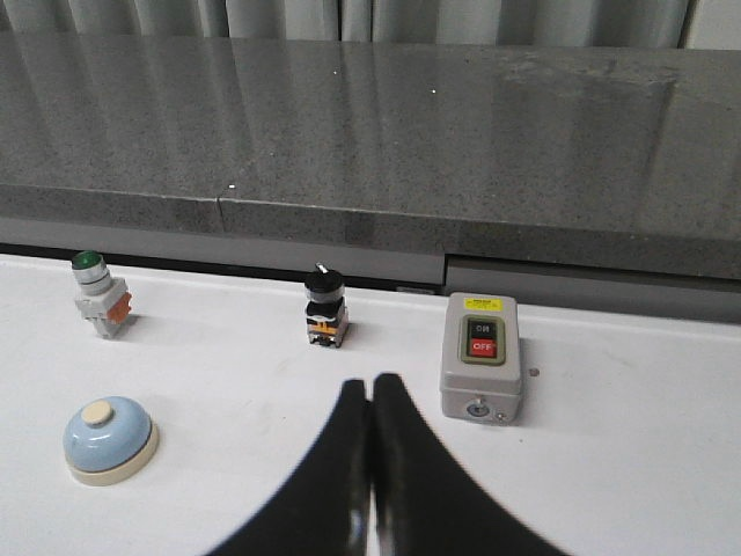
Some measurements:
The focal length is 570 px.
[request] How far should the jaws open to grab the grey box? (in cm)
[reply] 5.6 cm or so.
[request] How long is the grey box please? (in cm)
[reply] My estimate is 10.3 cm.
